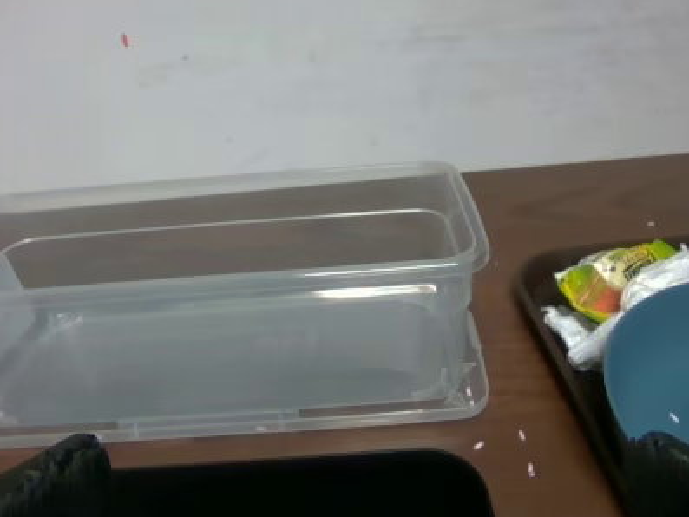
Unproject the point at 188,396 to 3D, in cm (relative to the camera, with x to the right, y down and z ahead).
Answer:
(-8.8, 7.8, 32.2)

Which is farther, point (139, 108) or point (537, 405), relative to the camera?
point (139, 108)

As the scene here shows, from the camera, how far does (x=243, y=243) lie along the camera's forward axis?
394mm

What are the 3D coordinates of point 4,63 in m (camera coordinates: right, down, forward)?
(-0.326, -0.187, 0.550)

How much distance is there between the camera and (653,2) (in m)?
0.533

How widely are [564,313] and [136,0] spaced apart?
0.462 meters

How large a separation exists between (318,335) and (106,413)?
0.458 feet

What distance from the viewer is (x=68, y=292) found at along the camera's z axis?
0.895 feet

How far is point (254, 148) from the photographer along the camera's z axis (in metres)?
0.597

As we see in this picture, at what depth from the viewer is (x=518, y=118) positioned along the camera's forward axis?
588 millimetres

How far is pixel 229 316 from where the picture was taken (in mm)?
286

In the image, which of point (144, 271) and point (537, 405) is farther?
point (144, 271)

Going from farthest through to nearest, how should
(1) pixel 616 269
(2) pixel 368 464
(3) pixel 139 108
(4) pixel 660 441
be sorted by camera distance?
1. (3) pixel 139 108
2. (1) pixel 616 269
3. (2) pixel 368 464
4. (4) pixel 660 441

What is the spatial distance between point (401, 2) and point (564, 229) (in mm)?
260

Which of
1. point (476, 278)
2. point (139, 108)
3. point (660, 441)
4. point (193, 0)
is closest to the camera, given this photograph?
point (660, 441)

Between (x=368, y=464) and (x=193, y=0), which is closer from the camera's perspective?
(x=368, y=464)

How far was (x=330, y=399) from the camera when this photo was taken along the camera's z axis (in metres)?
0.324

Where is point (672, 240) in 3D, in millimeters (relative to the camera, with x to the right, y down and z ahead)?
(259, -14, 434)

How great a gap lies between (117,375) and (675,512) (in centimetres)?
29.5

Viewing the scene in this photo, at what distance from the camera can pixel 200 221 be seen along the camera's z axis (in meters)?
0.388

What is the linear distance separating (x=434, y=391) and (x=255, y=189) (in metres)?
0.173

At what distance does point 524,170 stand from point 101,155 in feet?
1.474

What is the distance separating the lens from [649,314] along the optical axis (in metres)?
0.305
